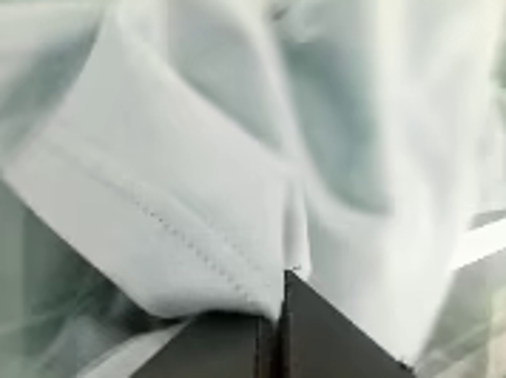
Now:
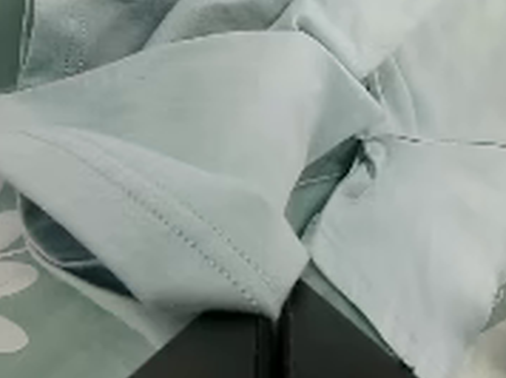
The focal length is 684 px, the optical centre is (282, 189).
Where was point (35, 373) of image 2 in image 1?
out of view
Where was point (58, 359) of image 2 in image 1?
out of view
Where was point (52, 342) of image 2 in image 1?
out of view
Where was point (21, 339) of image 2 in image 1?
out of view
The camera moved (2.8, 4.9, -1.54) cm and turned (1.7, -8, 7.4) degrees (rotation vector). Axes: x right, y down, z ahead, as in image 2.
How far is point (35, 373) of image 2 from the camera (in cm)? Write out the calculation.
Match in image 1: out of view, so can't triangulate
Depth by eye ≈ 26.3 cm
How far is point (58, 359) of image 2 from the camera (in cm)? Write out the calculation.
Match in image 1: out of view, so can't triangulate
Depth by eye ≈ 26.9 cm
